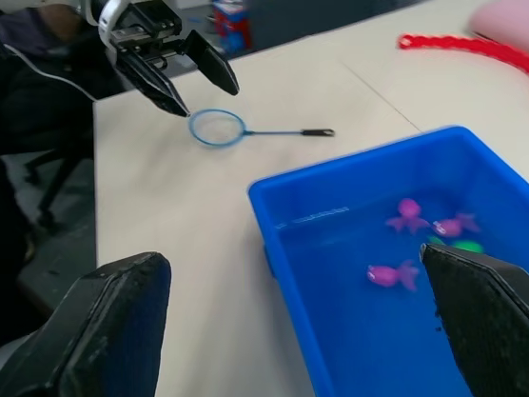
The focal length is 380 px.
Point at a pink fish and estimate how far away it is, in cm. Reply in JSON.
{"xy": [385, 276], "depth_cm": 29.7}
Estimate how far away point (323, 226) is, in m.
0.332
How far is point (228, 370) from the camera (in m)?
0.286
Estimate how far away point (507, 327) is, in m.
0.065
